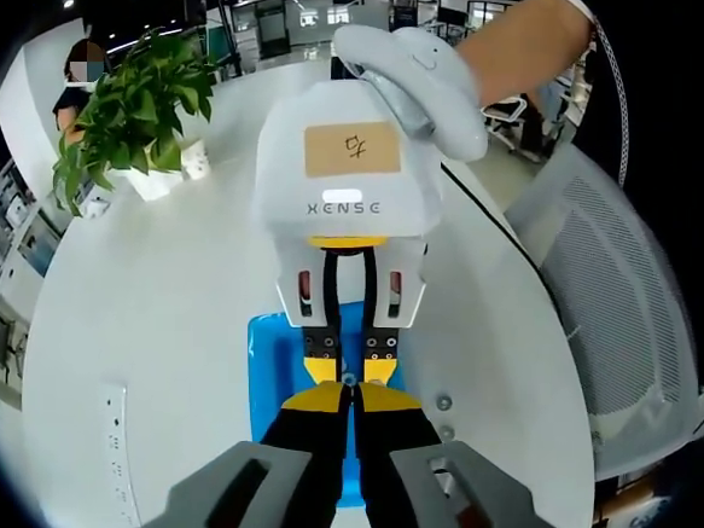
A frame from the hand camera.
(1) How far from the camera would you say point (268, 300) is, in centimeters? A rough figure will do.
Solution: 28 cm.
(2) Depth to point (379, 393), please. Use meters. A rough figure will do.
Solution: 0.10 m.
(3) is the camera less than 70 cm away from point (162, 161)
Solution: Yes.
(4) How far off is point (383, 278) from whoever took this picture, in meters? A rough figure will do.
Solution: 0.14 m.
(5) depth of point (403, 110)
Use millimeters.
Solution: 65 mm.
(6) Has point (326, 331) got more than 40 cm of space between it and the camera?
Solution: No.
